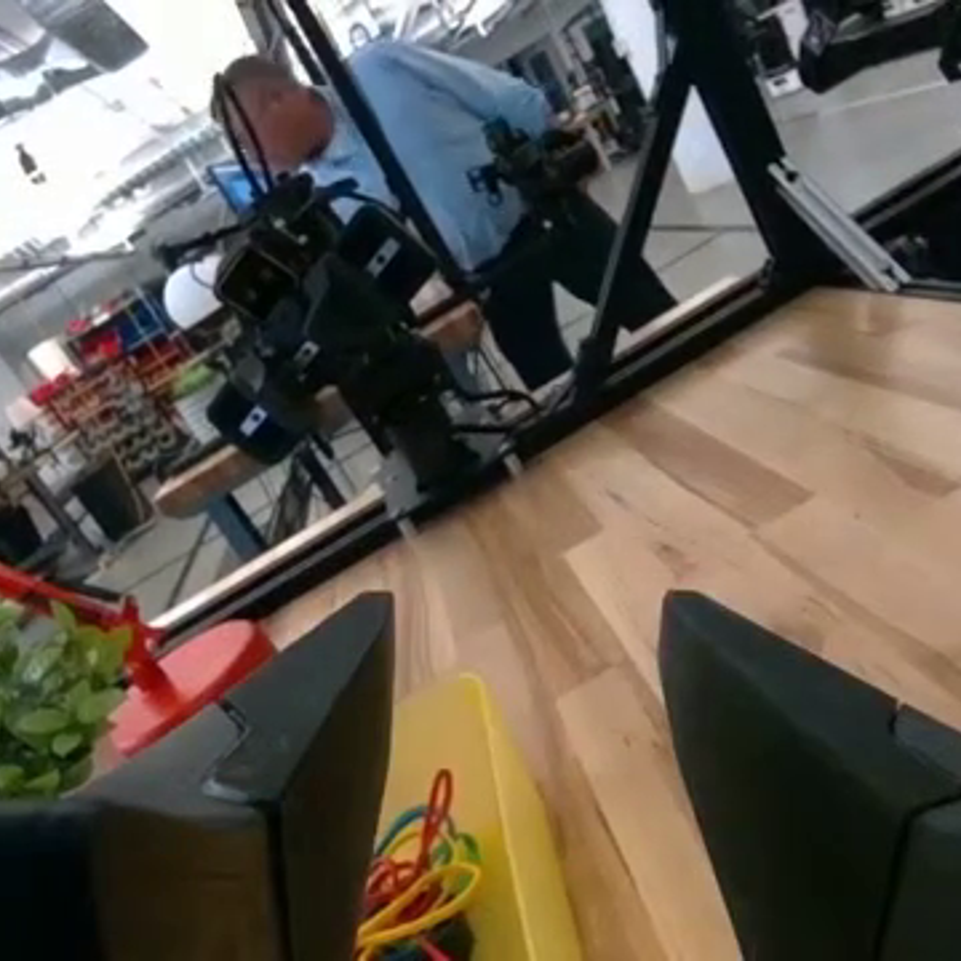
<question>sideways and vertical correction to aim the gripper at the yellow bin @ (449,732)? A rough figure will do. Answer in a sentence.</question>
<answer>Lining up the fingers on the yellow bin @ (449,732) means moving them 18 millimeters left and 171 millimeters down.</answer>
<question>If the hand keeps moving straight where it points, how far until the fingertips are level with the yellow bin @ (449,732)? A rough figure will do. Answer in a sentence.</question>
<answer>Along the tool axis, the yellow bin @ (449,732) sits beyond the tool tip by 218 millimeters.</answer>
